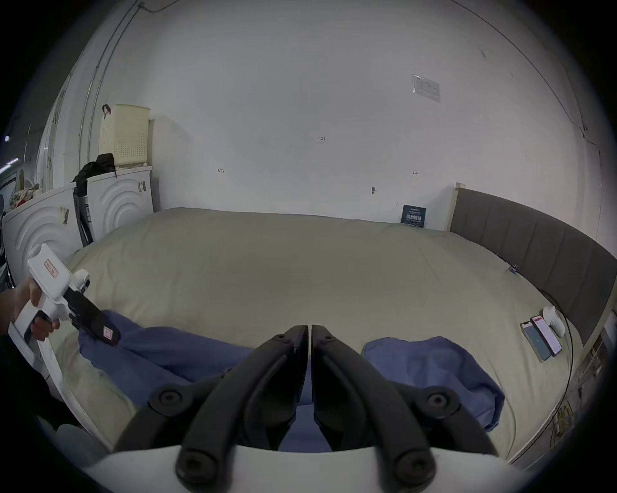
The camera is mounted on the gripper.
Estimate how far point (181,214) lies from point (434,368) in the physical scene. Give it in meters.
The distance is about 1.271m.
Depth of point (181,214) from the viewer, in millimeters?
Its depth is about 922mm.
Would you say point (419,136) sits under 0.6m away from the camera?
No
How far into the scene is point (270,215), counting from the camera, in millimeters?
984mm or so.
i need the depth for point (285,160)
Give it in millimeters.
About 1000mm from the camera.
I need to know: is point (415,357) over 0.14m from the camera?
Yes
